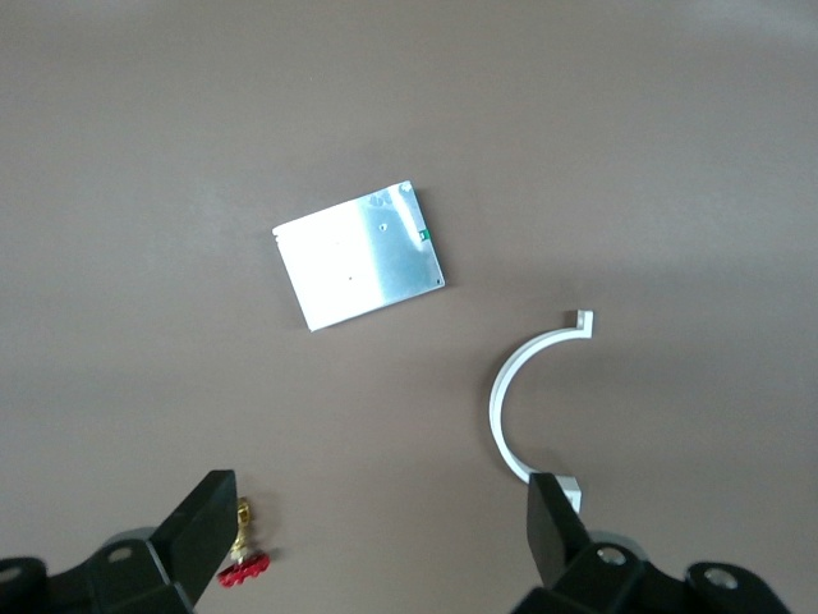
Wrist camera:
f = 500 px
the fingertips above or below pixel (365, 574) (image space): above
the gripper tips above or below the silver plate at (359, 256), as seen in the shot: below
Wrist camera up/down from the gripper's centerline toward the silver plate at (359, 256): up
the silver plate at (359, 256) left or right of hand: left
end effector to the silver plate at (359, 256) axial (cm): 28.7
